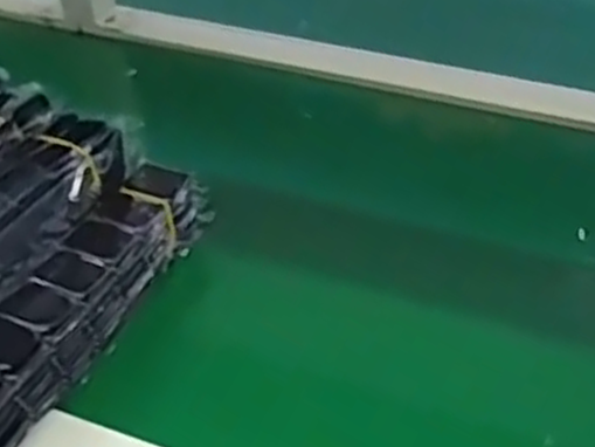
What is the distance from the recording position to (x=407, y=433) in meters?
0.66

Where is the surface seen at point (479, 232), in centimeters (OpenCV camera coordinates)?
(13.8, 0.7, 67.2)

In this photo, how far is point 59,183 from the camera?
55.1cm

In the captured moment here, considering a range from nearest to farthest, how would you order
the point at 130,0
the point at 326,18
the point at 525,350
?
the point at 525,350
the point at 130,0
the point at 326,18

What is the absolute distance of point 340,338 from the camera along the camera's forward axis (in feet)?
2.19

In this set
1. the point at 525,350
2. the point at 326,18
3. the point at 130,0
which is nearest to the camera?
the point at 525,350

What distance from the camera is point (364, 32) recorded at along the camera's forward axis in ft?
3.37

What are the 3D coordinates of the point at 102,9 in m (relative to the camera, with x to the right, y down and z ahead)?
(-0.185, -0.202, 0.876)

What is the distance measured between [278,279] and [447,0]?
0.49 m

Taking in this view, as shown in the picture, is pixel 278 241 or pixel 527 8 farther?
pixel 527 8

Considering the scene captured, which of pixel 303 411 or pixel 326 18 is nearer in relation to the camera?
pixel 303 411

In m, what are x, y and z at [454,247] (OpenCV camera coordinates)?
(0.119, 0.018, 0.671)

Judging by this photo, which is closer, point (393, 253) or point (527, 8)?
point (393, 253)

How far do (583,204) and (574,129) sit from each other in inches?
2.38

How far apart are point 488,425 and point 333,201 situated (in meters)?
0.20

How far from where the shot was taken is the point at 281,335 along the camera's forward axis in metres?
0.67

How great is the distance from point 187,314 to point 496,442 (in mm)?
244

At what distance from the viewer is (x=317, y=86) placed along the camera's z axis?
0.77m

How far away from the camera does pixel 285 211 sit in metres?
0.67

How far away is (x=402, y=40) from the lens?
3.381 ft

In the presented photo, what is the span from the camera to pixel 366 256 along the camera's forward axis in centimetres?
67.2

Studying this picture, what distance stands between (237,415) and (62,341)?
190 mm

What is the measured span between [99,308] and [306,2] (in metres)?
0.57
